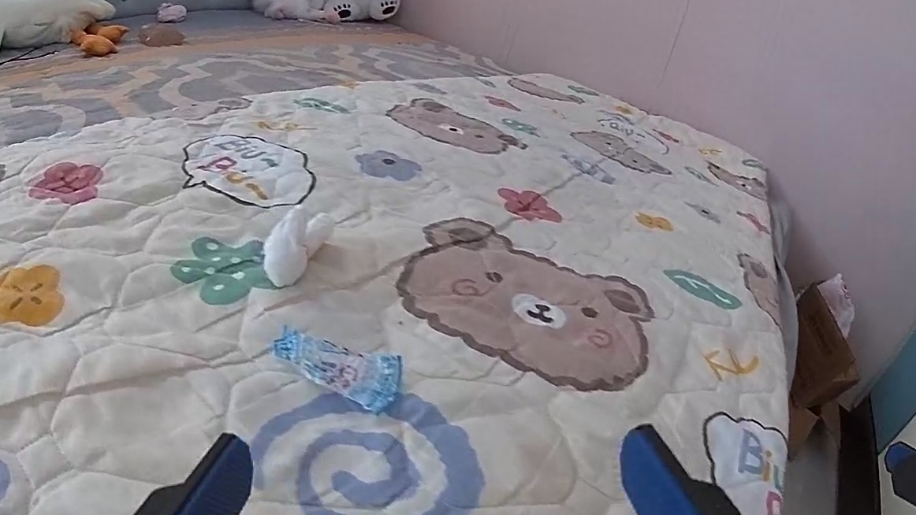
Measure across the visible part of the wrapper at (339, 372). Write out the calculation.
Physical size ~ 8.2 cm
Edges: (275, 356), (401, 388)
Apparent size = sqrt((401 - 275)**2 + (388 - 356)**2) = 130 px
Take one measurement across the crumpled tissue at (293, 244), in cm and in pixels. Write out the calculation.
Physical size ~ 3.6 cm
Edges: (271, 229), (311, 257)
Apparent size = sqrt((311 - 271)**2 + (257 - 229)**2) = 49 px
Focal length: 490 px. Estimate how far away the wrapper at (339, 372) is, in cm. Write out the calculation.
Depth = focal length * physical size / apparent size = 490 * 8.2 / 130 = 30.9 cm
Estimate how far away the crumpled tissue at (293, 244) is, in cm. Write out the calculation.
Depth = focal length * physical size / apparent size = 490 * 3.6 / 49 = 36.0 cm
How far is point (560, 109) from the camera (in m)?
1.171
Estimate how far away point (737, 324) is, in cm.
47.1
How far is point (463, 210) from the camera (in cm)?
51.6
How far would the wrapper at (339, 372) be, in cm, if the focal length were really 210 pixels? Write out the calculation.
Depth = focal length * physical size / apparent size = 210 * 8.2 / 130 = 13.2 cm
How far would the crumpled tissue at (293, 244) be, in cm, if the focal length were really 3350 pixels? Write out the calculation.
Depth = focal length * physical size / apparent size = 3350 * 3.6 / 49 = 246.1 cm
